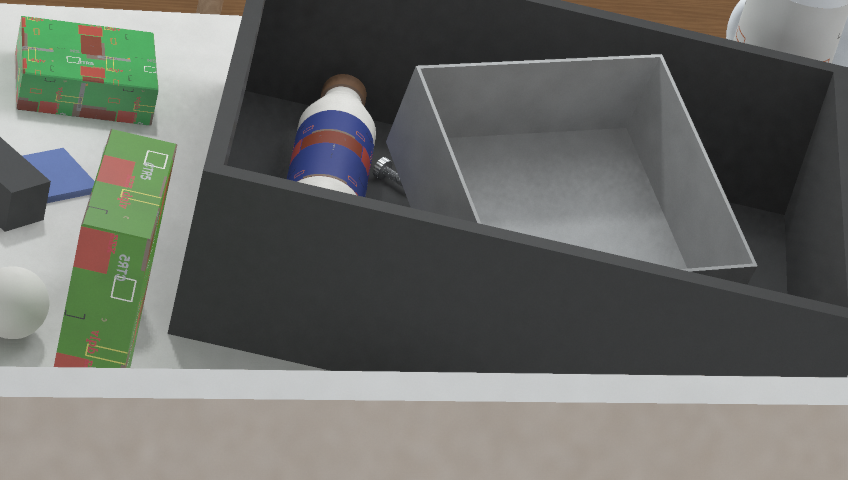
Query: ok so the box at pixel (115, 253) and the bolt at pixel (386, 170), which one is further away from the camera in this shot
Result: the bolt
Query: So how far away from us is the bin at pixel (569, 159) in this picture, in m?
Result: approx. 2.09m
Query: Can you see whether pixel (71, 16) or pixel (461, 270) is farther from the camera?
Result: pixel (71, 16)
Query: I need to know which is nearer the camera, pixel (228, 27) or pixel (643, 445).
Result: pixel (643, 445)
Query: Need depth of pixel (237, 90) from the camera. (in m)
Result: approx. 1.93m
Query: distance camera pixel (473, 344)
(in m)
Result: approx. 1.90m
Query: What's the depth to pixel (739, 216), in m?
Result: approx. 2.16m
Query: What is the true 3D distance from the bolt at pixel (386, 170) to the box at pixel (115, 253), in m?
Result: approx. 0.43m
